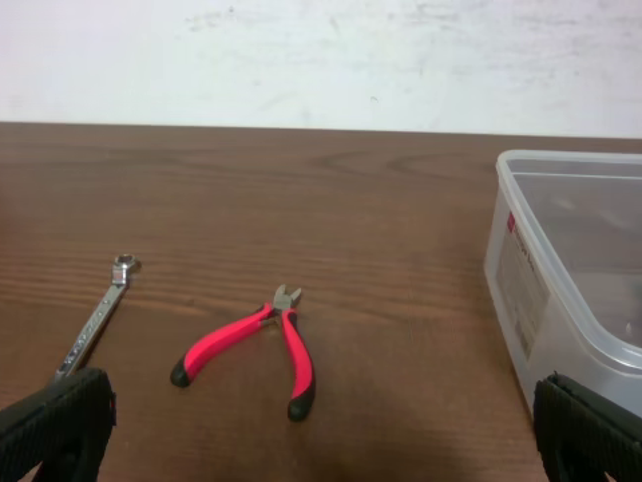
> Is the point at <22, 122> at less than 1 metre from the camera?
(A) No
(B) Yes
B
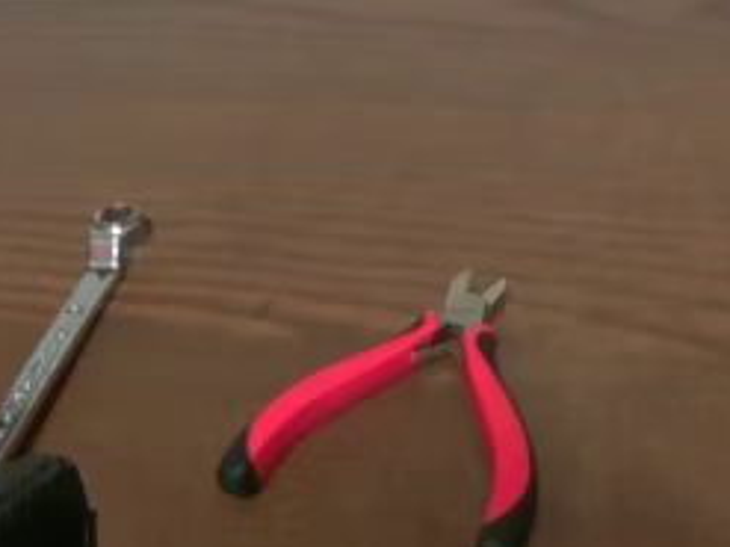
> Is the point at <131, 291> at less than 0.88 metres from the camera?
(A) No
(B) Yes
B
